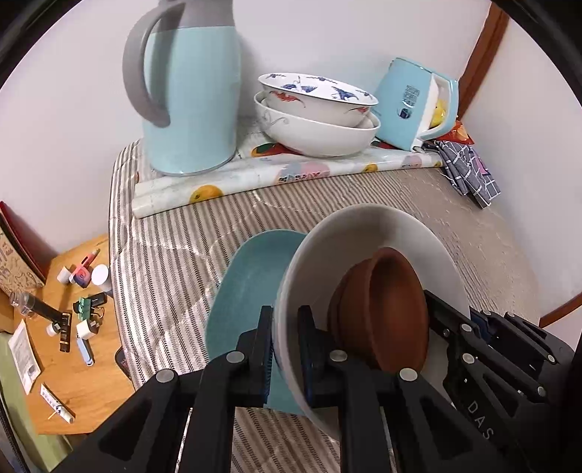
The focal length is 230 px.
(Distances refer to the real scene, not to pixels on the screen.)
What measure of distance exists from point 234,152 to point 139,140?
0.565ft

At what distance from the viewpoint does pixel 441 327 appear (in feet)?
0.337

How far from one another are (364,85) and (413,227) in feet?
1.487

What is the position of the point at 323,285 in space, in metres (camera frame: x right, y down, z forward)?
(0.017, 0.026, 0.116)

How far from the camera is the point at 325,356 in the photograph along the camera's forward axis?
0.075 metres

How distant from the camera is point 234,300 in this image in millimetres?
160

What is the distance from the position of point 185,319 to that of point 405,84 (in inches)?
20.32

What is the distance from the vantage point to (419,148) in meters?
0.410

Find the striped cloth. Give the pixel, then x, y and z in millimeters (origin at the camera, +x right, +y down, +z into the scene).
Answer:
[184, 256], at (-103, 18, 205)

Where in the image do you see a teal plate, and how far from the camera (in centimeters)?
(248, 278), 17.4 centimeters

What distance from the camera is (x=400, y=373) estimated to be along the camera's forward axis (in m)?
0.063

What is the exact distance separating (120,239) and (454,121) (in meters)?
0.555

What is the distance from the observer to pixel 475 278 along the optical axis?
0.285 metres

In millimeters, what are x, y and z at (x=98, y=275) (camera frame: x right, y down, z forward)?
(-294, 53, 254)

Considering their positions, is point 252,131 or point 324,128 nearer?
point 324,128

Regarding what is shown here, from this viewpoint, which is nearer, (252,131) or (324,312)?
(324,312)

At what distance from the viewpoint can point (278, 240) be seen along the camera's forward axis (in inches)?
7.57

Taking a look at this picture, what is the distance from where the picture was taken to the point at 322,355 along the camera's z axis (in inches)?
2.94

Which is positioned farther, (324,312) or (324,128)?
(324,128)
